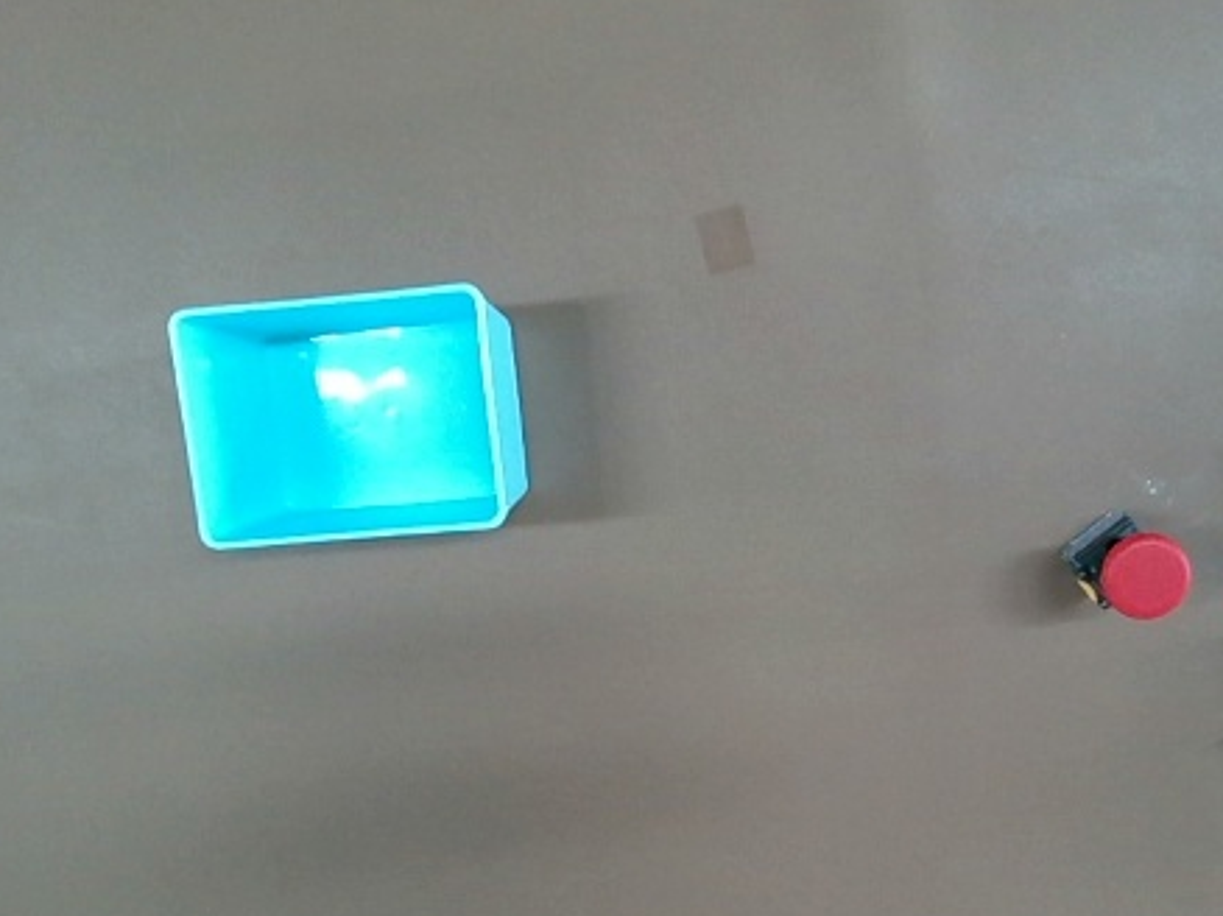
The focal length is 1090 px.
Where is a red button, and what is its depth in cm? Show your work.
Pixel: (1146, 576)
Edges: (1101, 576), (1190, 576)
Span in the image = 1190 - 1101 = 89 px
True span ~ 3.9 cm
Depth = focal length * true span / span in the image = 1090 * 3.9 / 89 = 47.8 cm
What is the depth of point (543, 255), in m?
0.535
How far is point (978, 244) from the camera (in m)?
0.526
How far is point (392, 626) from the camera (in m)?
0.568
